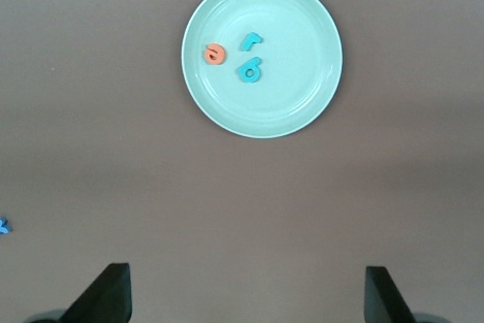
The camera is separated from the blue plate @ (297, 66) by 51.3 centimeters.
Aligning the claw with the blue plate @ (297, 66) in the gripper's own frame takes 3.9 centimeters right and 9.9 centimeters up.
